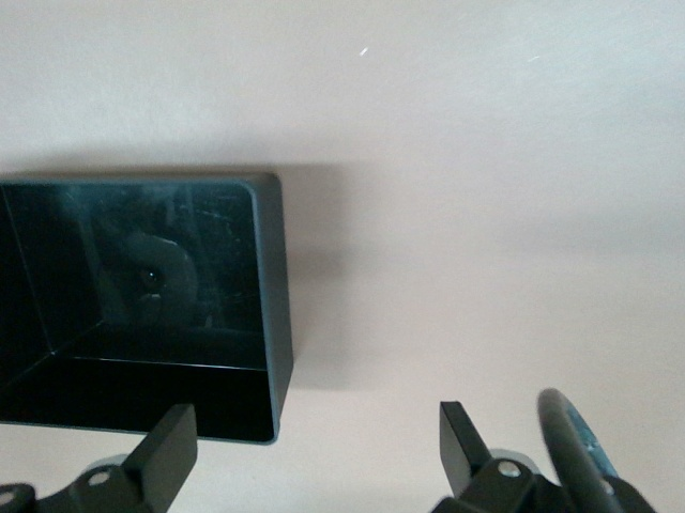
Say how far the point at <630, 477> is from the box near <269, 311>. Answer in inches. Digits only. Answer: 17.7
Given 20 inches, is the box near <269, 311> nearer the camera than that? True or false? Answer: True
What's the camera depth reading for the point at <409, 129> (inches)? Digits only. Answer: 14.3
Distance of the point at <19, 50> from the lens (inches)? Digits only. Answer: 15.0
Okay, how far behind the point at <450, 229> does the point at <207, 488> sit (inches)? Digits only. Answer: 5.9
